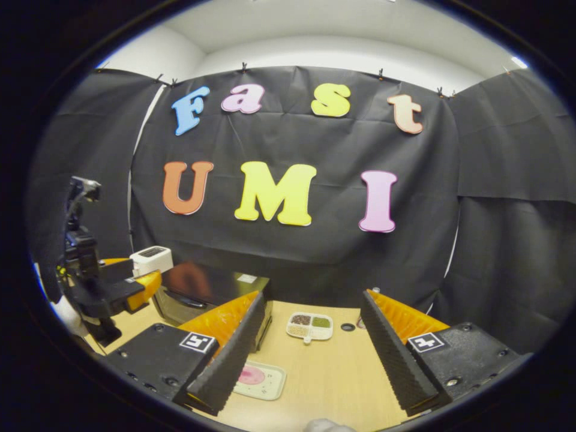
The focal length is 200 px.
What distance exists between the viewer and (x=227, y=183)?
856 millimetres

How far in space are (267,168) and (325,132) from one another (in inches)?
13.32

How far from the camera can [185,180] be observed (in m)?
0.89

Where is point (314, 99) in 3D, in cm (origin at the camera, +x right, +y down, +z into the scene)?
(11.7, -71.7, 85.1)

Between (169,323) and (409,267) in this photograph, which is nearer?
(169,323)

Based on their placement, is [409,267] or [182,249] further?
[182,249]

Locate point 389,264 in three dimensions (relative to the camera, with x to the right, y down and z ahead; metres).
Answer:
(0.434, 0.242, 0.727)

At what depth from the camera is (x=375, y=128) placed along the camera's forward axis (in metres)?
0.77

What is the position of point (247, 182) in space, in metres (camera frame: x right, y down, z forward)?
(-0.187, -0.172, 0.856)

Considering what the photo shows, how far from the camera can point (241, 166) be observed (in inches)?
33.76

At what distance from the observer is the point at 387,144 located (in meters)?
0.77

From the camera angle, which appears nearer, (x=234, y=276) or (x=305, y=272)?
(x=234, y=276)

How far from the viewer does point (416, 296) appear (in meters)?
0.68

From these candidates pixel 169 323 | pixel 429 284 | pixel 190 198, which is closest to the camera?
pixel 169 323

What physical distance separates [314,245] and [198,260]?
1.833ft

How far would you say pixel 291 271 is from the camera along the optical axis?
81.2 centimetres

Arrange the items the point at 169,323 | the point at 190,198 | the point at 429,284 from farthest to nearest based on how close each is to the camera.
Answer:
the point at 190,198, the point at 429,284, the point at 169,323

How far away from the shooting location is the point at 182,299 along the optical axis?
41.1cm

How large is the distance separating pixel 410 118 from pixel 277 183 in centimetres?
82.1

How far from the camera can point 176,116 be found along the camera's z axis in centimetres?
91.0

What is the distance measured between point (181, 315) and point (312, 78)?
141.9cm

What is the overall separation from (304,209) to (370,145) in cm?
46.2

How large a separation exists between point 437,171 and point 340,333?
89.7cm
